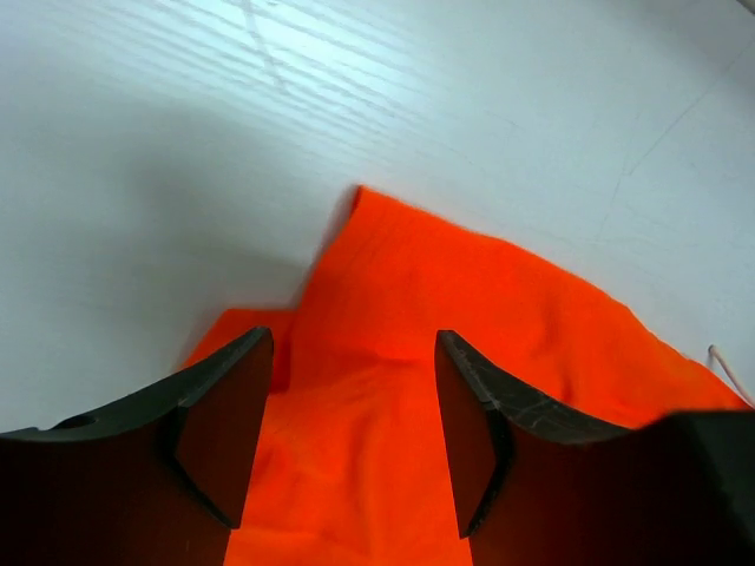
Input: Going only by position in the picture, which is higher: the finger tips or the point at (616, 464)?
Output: The finger tips
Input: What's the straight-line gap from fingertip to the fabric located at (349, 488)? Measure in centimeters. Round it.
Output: About 14 centimeters
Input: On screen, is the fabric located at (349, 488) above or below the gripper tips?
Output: Below
